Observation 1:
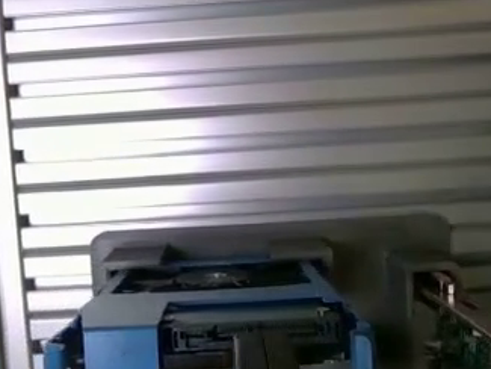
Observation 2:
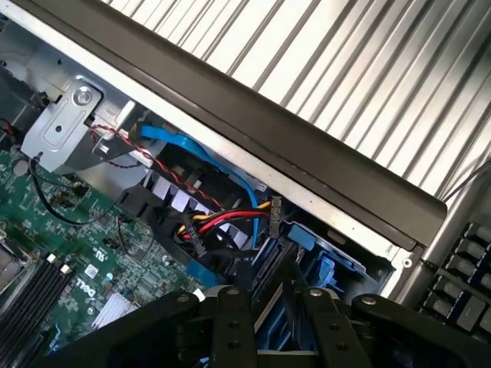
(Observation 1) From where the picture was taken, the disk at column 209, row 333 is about 21.2 cm away.
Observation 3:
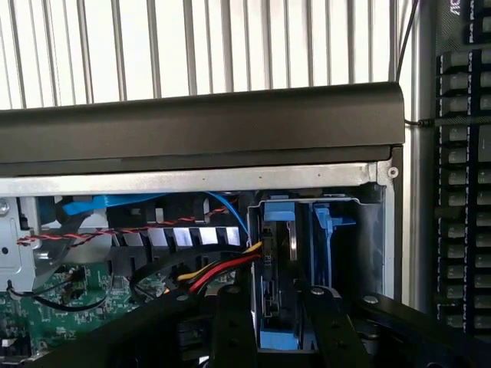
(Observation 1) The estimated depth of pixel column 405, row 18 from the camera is 36.1 cm.
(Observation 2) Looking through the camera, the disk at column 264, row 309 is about 18.8 cm away.
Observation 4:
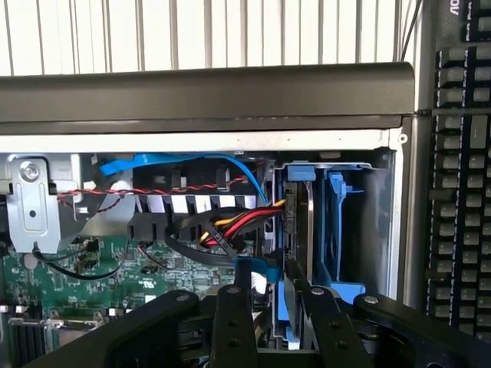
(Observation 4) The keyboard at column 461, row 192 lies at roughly 29.7 cm from the camera.
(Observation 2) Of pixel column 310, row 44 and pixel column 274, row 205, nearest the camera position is pixel column 274, row 205.
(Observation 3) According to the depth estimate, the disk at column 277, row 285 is 17.2 cm from the camera.
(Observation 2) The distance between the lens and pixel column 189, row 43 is 39.1 cm.
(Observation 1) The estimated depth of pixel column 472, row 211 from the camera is 37.2 cm.
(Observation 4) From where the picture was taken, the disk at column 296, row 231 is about 19.4 cm away.
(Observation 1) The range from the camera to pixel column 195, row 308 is 24.1 cm.
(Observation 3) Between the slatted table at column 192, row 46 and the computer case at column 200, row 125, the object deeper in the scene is the slatted table.
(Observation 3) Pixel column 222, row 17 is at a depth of 31.2 cm.
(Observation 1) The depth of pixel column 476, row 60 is 36.4 cm.
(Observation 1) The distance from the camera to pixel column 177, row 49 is 35.7 cm.
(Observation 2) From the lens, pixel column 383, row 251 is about 16.6 cm away.
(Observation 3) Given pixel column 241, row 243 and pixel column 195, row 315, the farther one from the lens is pixel column 241, row 243.
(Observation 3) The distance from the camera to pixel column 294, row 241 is 17.2 cm.
